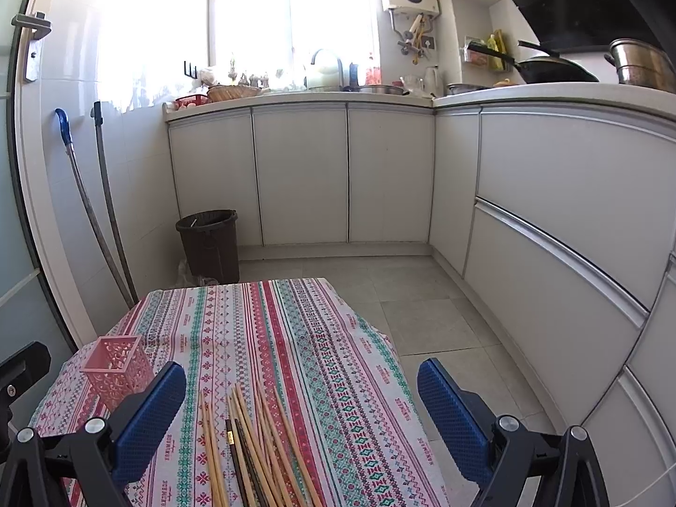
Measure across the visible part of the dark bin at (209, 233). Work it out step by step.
Physical size ≈ 21.9 cm
Edges: (183, 248), (236, 246)
Size in pixels = sqrt((236 - 183)^2 + (248 - 246)^2) = 53 px
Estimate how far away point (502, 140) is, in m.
0.622
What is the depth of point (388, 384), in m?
0.391
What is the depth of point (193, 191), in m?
1.244
